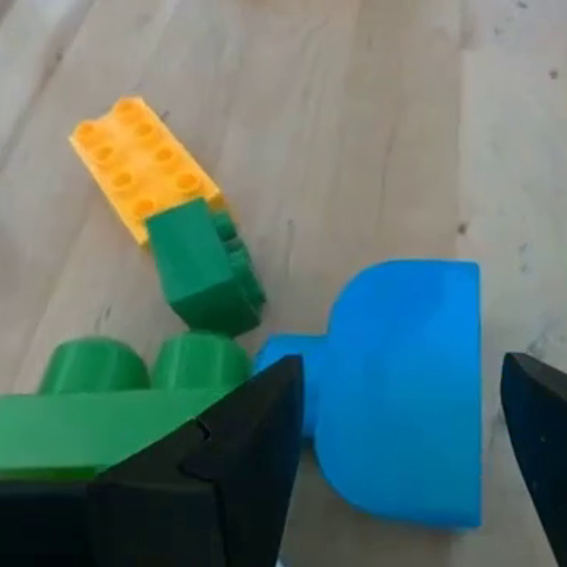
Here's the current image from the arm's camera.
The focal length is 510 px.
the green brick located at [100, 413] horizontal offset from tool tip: 0.071 m left
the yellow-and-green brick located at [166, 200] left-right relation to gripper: left
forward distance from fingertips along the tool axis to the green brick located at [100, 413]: 0.007 m
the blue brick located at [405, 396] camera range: 0.117 m
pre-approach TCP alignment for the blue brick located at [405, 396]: 0.002 m right, 0.009 m down
